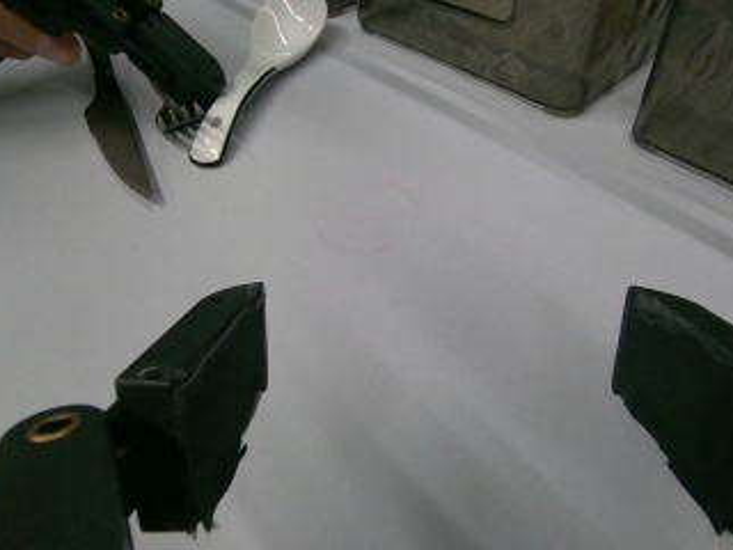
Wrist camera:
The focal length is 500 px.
From the lens, pixel (702,170) is about 7.2 in away.
From the lens, pixel (452,454) is about 5.1 in away.
From the lens, pixel (365,266) is about 7.0 in away.
From the lens, pixel (491,333) is about 6.0 in away.
From the lens, pixel (166,317) is about 6.9 in away.
